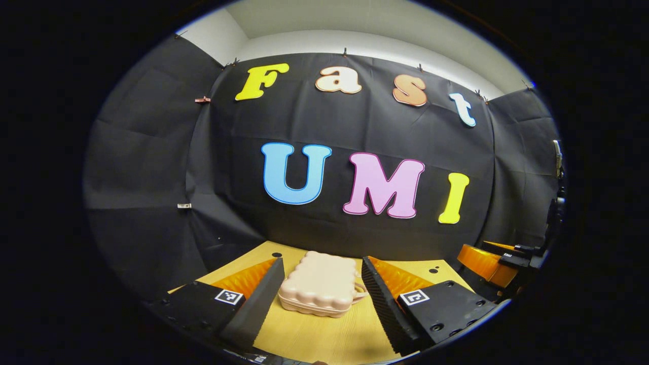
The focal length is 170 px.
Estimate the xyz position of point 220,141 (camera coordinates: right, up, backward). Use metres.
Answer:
(-0.560, 0.281, -0.722)

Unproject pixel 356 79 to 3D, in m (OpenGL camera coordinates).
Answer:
(0.176, 0.666, -0.692)

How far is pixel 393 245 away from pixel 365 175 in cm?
43.6

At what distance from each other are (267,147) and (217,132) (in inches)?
13.25

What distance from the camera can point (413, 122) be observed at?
67.1cm

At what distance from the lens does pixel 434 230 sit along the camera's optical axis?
2.216 feet

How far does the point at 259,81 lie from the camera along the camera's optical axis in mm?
703

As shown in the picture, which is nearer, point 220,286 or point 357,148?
point 220,286

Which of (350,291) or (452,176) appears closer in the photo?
(350,291)

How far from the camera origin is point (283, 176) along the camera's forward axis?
2.369 feet

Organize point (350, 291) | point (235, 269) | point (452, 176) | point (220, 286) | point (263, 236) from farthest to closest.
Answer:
point (263, 236) → point (452, 176) → point (235, 269) → point (350, 291) → point (220, 286)

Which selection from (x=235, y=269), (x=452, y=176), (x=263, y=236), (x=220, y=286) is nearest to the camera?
(x=220, y=286)

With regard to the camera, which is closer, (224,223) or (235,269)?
(235,269)

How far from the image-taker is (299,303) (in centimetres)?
34.4

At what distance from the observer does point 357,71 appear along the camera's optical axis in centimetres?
68.9

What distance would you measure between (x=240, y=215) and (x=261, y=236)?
0.606ft

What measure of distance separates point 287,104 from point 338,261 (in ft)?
2.766

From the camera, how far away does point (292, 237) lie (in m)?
0.807

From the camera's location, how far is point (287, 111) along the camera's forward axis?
714 millimetres

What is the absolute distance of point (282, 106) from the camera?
2.345 ft

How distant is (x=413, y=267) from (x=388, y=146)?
725 mm

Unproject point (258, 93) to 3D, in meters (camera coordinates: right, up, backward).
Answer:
(-0.360, 0.585, -0.701)

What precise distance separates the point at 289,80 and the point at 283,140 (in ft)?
1.431
